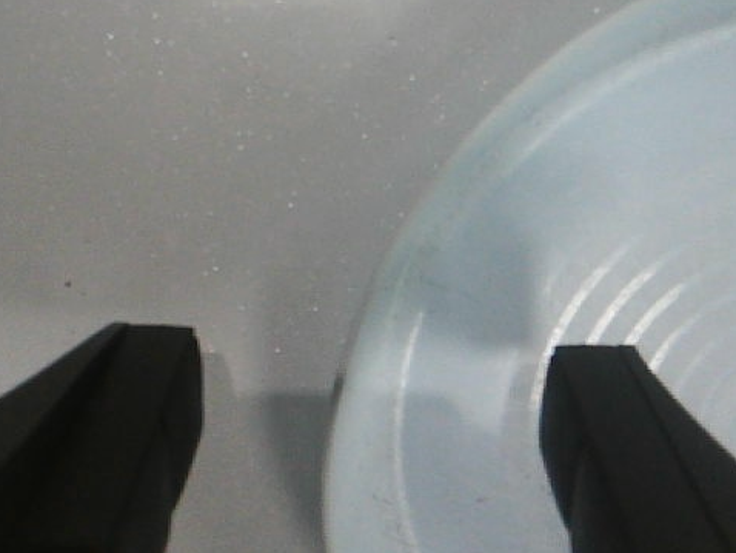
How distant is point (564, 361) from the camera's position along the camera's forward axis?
107 millimetres

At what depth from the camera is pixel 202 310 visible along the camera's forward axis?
0.460 ft

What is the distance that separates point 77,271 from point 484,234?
0.07 meters

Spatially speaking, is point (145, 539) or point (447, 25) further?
point (447, 25)

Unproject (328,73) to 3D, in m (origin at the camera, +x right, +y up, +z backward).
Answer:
(-0.007, 0.035, -0.130)

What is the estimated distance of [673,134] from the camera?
13.7cm

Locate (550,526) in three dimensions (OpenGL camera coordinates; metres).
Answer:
(0.037, -0.050, -0.158)

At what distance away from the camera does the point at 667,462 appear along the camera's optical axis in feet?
0.28

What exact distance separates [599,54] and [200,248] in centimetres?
8.0

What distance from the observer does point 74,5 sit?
0.12 metres

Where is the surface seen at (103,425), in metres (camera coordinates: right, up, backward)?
(-0.031, -0.017, -0.090)

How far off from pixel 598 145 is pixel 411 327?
48 mm

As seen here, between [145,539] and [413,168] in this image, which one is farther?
[413,168]

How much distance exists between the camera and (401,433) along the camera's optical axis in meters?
0.15

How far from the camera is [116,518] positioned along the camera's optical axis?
0.08m

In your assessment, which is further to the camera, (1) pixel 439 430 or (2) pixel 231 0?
(1) pixel 439 430

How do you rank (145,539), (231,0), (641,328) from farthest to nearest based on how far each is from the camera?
(641,328)
(231,0)
(145,539)

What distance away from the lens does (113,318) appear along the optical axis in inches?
5.49

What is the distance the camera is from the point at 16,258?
13.5 cm

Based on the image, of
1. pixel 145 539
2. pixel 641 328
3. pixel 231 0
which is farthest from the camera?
pixel 641 328

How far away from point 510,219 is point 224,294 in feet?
0.18
